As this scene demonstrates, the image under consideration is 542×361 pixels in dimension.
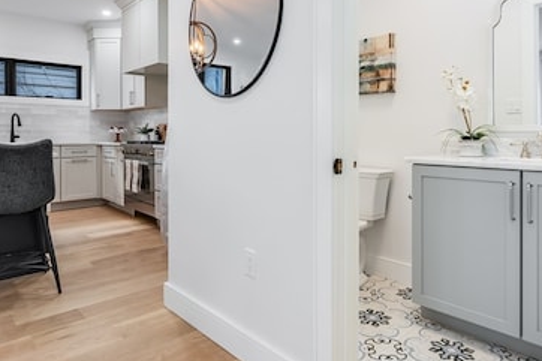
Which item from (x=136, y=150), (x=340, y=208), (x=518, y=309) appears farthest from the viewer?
(x=136, y=150)

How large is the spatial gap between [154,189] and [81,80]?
8.50 feet

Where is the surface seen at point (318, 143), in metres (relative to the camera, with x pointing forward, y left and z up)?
(1.41, -0.17, 0.14)

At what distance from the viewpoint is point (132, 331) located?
2156 millimetres

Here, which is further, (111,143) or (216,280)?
(111,143)

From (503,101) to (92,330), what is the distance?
2.55 meters

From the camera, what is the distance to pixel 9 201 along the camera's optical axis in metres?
2.48

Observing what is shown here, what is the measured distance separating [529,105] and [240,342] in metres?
1.92

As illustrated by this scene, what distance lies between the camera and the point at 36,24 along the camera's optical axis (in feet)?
17.2

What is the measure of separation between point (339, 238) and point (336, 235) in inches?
0.7

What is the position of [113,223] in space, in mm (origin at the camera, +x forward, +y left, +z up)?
(4570, 1760, -451)

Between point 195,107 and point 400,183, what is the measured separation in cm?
149

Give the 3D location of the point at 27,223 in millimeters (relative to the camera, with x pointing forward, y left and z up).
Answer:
(3001, 1770, -292)

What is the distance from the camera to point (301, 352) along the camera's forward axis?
5.21ft

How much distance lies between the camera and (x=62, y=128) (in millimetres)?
5577

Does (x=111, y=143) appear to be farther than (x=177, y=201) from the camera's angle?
Yes

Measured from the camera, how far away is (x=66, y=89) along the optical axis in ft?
18.4

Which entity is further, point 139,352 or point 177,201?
point 177,201

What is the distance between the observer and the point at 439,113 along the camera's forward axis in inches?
96.3

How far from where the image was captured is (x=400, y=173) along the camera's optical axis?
2.70m

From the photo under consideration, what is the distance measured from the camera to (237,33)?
68.4 inches

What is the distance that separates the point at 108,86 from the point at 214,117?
408cm

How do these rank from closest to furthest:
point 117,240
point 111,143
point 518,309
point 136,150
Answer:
point 518,309 → point 117,240 → point 136,150 → point 111,143
